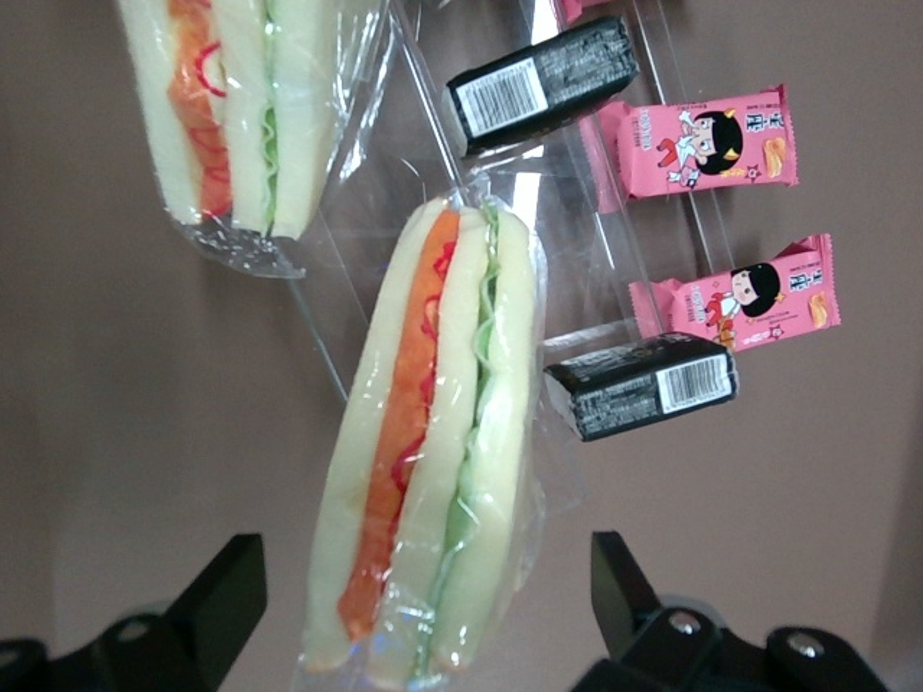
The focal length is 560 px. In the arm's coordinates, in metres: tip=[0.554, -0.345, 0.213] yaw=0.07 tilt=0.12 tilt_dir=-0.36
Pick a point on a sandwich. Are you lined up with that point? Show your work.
Sandwich: pixel (431, 463)
Spot straight below the gripper: (432, 537)
Gap right in the image ≈ 0.001 m
Gap up in the image ≈ 0.024 m
Image right, in the arm's axes = (cos(yaw), sin(yaw)) = (cos(0.07), sin(0.07)) = (0.998, 0.070)
Image up, in the arm's axes = (-sin(yaw), cos(yaw)) = (-0.070, 0.998)
Move = gap right × image right + gap up × image up = 0.001 × (0.998, 0.070) + 0.024 × (-0.070, 0.998) = (-0.001, 0.024) m
Goal = tip + move = (0.554, -0.345) + (-0.001, 0.024) = (0.553, -0.321) m
Length of the move = √((-0.001)² + 0.024²) = 0.024 m
Lined up (within 0.02 m)? 0.024 ≥ 0.02, so no
